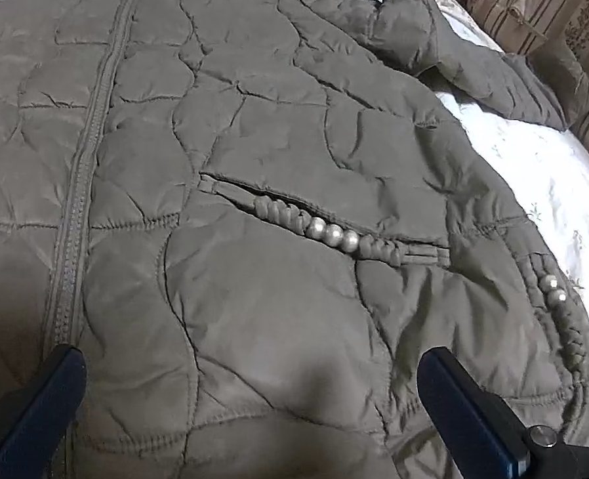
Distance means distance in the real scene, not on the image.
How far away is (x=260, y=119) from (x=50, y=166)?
126mm

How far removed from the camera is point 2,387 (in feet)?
0.37

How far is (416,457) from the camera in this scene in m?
0.15

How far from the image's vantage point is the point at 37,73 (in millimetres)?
224

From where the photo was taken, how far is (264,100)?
0.25m

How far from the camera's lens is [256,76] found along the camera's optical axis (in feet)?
0.88

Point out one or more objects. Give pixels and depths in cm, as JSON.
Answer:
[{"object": "jacket", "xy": [193, 172], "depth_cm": 19.9}]

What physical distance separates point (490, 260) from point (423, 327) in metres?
0.06

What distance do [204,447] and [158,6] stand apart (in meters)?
0.37

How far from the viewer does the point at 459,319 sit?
0.18 m

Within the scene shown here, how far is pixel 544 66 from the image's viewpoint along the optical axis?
468mm

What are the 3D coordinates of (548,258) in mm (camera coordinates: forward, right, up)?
(197, 145, -12)

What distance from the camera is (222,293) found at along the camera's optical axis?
161 mm

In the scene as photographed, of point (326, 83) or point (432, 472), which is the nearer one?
point (432, 472)

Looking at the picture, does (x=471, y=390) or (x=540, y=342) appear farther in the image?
(x=540, y=342)

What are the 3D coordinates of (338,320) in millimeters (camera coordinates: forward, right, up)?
(175, 20, -35)

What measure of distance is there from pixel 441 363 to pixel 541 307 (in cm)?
12.3

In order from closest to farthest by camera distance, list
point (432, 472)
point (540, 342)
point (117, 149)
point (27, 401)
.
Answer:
point (27, 401)
point (432, 472)
point (540, 342)
point (117, 149)
